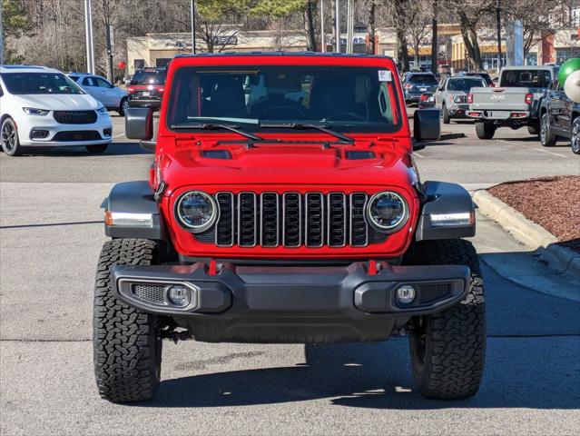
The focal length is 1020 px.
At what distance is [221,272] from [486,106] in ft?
67.3

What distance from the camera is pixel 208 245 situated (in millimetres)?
5172

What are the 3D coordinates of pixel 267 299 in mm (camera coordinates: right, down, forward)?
(-106, 379, 4762)

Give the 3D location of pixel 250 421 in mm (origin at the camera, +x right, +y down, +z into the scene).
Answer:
(-200, 1045, 5234)

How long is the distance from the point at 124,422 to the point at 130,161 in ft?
46.6

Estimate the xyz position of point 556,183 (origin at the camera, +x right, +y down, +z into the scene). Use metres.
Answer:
(3.64, -0.46, 13.94)

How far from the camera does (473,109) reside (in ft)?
80.7

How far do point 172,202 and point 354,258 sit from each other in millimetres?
970

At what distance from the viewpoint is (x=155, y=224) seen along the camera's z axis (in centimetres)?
516

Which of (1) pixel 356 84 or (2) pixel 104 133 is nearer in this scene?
(1) pixel 356 84

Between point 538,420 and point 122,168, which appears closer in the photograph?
point 538,420

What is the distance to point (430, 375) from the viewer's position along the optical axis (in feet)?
17.3

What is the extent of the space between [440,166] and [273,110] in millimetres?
12300

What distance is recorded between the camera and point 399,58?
63.0 metres

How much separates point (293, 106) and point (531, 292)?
10.2ft

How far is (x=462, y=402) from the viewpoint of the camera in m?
5.53

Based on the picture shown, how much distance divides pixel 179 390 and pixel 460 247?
177cm

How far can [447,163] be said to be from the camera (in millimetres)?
19016

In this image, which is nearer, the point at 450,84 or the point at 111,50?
the point at 450,84

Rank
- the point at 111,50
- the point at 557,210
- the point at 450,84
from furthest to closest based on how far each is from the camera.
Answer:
1. the point at 111,50
2. the point at 450,84
3. the point at 557,210

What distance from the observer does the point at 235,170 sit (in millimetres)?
5219

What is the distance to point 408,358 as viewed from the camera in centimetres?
642

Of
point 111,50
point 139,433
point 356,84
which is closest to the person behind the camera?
point 139,433
